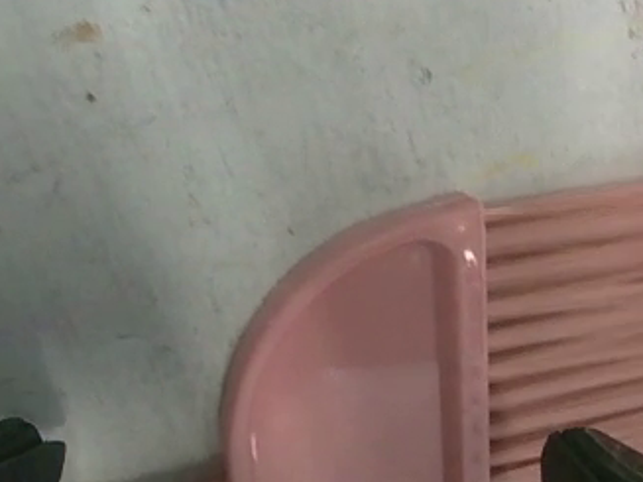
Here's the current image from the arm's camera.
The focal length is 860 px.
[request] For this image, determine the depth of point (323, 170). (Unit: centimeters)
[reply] 15.3 cm
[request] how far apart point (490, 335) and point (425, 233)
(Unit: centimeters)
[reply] 2.8 cm
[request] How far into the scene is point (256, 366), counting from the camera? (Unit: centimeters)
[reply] 15.7 cm
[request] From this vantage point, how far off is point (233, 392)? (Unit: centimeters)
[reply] 15.9 cm
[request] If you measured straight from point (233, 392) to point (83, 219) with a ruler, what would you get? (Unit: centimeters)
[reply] 4.2 cm
